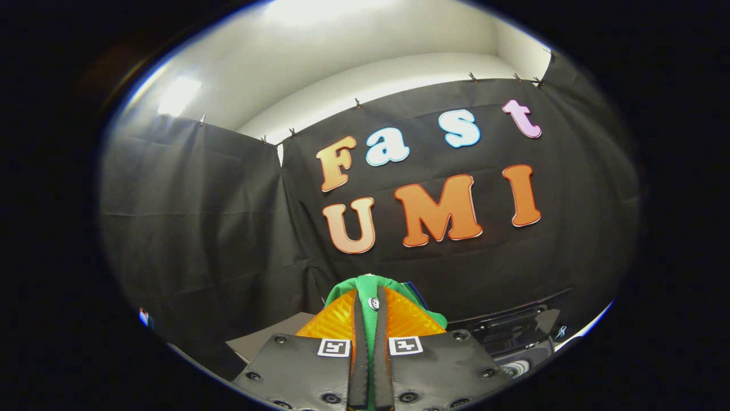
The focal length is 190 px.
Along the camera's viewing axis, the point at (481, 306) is 28 in out.
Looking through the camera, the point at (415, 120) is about 36 in away.
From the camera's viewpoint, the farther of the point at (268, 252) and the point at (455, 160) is the point at (268, 252).
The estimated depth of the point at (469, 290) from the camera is 30 in.
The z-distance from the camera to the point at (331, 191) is 44 in.
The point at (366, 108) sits 42 in from the camera.
